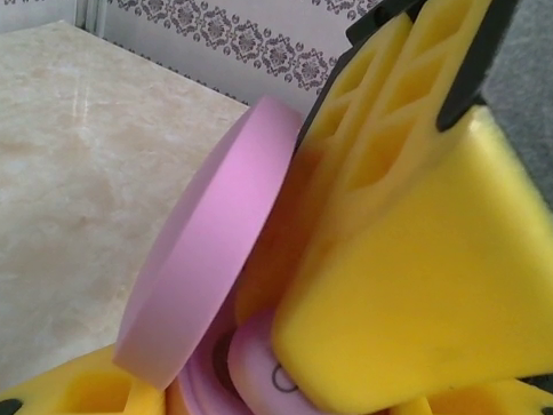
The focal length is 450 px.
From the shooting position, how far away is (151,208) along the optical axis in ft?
1.495

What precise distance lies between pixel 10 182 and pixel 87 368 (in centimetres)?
41.7

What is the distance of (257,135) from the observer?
2.67 inches

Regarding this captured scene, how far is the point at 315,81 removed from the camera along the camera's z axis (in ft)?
2.447

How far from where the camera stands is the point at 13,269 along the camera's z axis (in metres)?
0.350

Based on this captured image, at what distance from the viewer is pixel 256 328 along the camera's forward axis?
6.8 centimetres

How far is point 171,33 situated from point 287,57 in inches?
8.53

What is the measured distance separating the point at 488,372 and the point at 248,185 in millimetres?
37

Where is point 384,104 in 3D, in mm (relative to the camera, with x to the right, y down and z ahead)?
(16, -16, 68)

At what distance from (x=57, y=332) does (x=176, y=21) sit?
61.3 cm

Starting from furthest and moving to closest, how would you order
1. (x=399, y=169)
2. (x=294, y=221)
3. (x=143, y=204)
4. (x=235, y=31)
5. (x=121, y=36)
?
(x=121, y=36)
(x=235, y=31)
(x=143, y=204)
(x=294, y=221)
(x=399, y=169)

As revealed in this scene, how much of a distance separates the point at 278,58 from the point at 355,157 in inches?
28.44

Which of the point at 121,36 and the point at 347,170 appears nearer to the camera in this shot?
the point at 347,170

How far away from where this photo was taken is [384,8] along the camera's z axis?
4.33 inches

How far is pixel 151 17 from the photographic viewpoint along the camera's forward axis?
0.784 m

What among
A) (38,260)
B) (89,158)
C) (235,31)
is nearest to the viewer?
(38,260)

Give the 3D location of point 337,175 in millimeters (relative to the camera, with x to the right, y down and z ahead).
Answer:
(10, -5, 72)

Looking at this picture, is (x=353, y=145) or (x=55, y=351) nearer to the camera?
(x=353, y=145)

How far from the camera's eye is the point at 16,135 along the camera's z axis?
47.8cm

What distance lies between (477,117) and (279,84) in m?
0.751

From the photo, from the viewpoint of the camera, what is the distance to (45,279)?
1.154ft

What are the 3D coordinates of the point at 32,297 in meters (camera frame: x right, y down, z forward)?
(-0.183, 0.067, 0.337)

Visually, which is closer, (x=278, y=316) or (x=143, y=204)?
(x=278, y=316)
